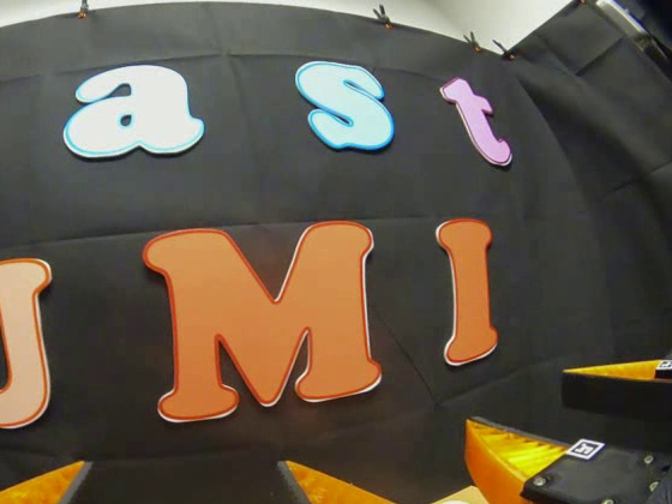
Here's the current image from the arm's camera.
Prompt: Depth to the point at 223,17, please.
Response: Close to 65.7 centimeters.

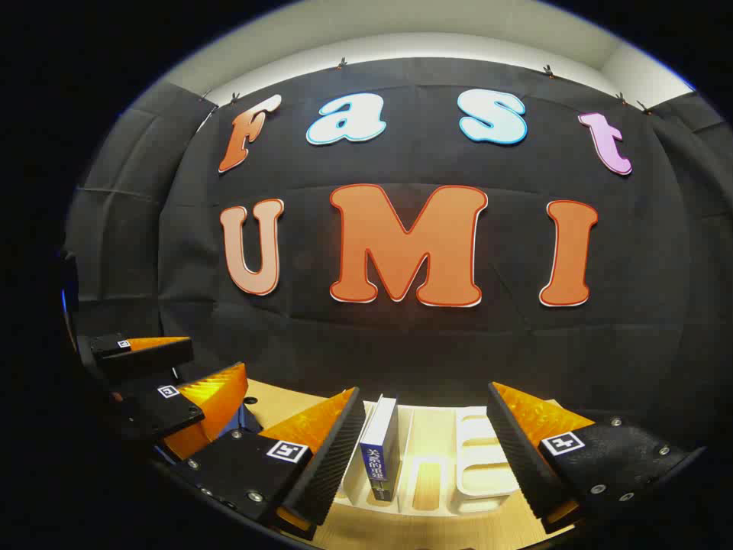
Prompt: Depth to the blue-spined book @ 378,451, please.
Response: Close to 22.1 centimeters.

